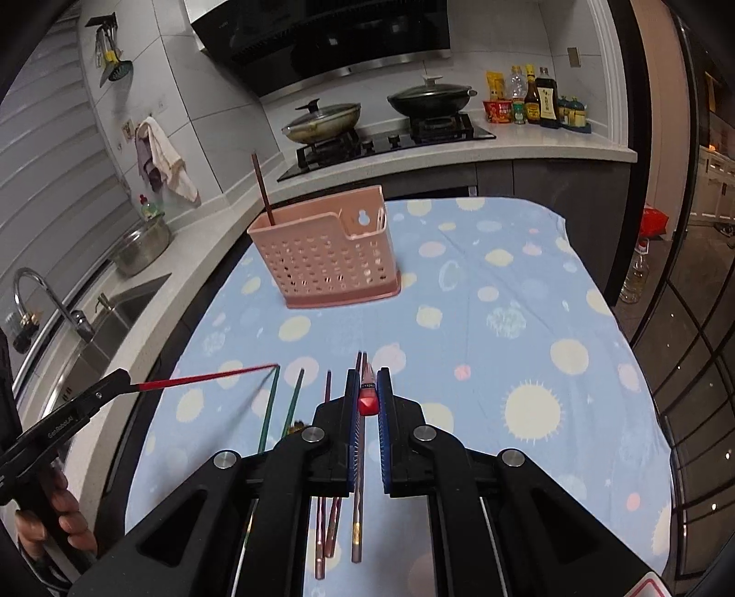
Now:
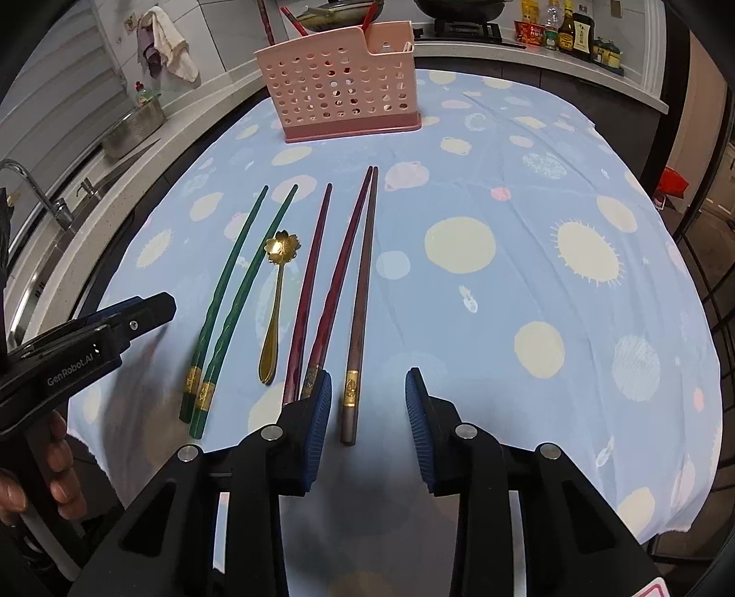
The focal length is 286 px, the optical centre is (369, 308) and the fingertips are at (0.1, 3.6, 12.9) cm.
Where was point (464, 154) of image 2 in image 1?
[436, 328]
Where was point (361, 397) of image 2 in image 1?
[363, 535]
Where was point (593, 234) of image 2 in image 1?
[540, 391]
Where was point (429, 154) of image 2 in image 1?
[407, 331]
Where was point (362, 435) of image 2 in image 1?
[365, 554]
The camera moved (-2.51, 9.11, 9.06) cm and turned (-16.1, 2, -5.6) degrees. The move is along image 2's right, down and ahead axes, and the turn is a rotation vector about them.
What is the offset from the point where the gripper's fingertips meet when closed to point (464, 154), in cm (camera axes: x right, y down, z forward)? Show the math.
Same point in image 1: (436, 328)
Lens distortion: too large to triangulate
Depth by eye ≈ 24.9 cm
Right of the camera ≈ 9.7 cm
Down from the camera ≈ -15.7 cm
From the fingertips = (right, down, depth) - fingertips = (9.7, -15.7, 24.9) - (0.1, 3.6, 12.9) = (9.6, -19.3, 12.0) cm
Between the fingers? no
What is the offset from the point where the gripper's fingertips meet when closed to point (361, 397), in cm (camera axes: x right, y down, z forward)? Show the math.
Same point in image 1: (363, 535)
Lens distortion: too large to triangulate
Depth by eye ≈ 14.6 cm
Right of the camera ≈ -0.4 cm
Down from the camera ≈ 4.7 cm
From the fingertips = (right, down, depth) - fingertips = (-0.4, 4.7, 14.6) - (0.1, 3.6, 12.9) = (-0.5, 1.1, 1.7) cm
Between the fingers? maybe
